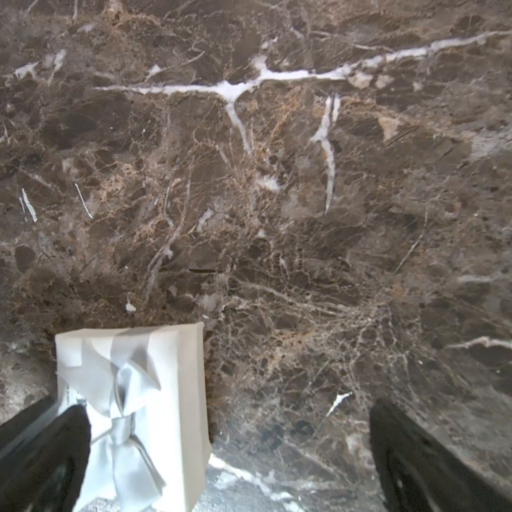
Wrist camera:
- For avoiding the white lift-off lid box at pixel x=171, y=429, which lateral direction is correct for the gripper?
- Right
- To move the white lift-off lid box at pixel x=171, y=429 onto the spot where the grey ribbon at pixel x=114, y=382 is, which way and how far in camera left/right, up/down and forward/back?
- 2.8 centimetres left, then 1.9 centimetres up, then 0.3 centimetres forward
